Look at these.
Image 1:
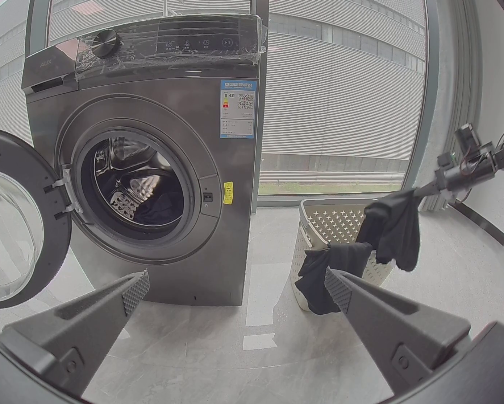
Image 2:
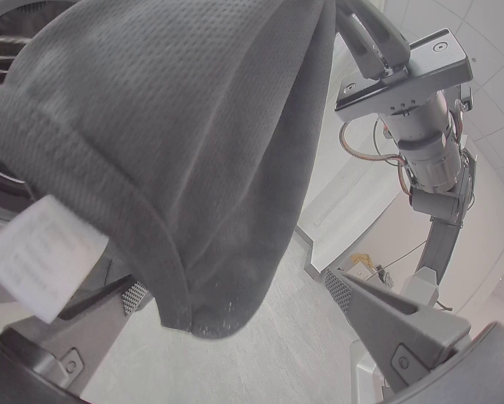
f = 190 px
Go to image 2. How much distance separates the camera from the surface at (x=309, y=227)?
250.3cm

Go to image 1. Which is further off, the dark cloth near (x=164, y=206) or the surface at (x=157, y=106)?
the dark cloth near (x=164, y=206)

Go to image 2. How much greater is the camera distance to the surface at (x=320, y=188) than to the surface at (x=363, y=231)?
63.9cm

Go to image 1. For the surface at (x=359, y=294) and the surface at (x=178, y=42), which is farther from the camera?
the surface at (x=178, y=42)

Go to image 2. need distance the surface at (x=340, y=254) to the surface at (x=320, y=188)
89.7cm

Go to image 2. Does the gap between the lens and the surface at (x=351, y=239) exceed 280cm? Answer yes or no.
no

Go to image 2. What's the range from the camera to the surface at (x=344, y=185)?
226.7cm

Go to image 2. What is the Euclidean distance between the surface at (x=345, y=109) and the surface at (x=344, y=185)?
239.8cm

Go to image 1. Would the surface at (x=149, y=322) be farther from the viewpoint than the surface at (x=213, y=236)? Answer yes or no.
yes

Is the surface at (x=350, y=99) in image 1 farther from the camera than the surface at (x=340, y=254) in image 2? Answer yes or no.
no

